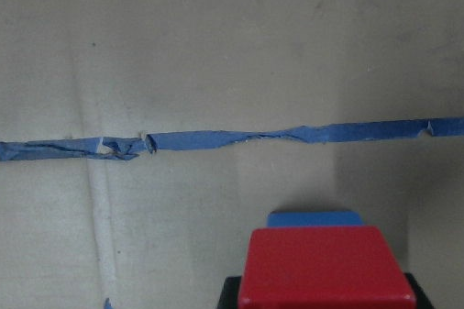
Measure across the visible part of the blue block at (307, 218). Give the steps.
Real size ≈ 4.9 cm
Endpoints: (267, 219), (360, 218)
Apparent size = √((360 − 267)² + (219 − 218)²) = 93 px
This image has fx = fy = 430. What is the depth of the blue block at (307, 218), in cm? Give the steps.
Depth = focal length × real size / apparent size = 430 × 4.9 / 93 = 22.7 cm
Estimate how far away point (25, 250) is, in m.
0.238
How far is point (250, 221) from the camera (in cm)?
23.5
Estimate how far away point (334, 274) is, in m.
0.132
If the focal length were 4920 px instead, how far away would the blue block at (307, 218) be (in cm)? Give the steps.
Depth = focal length × real size / apparent size = 4920 × 4.9 / 93 = 259.2 cm
